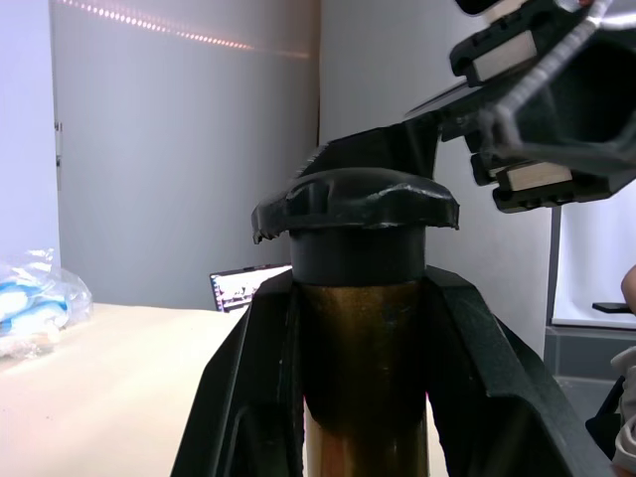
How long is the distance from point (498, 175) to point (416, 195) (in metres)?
0.083

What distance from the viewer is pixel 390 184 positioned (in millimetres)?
68

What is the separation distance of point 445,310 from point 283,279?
33 millimetres

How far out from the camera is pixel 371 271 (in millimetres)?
73

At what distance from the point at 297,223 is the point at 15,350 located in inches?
25.14

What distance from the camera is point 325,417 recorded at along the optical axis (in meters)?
0.081

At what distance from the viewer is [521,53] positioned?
9.8cm

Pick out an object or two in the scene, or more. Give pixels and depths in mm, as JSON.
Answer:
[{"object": "hand pump", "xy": [361, 378], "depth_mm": 77}]

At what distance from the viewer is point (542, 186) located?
0.417 ft

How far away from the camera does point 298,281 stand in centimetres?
8.0

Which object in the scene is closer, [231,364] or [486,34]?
[231,364]

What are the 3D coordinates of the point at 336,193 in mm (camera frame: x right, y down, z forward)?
(3, -8, 67)

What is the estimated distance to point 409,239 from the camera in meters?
0.076

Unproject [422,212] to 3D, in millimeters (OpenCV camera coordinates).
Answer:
(19, -5, 71)

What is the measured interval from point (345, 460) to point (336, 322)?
0.101 feet

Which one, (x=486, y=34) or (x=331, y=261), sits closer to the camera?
(x=331, y=261)

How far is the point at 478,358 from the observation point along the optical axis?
6.1 cm
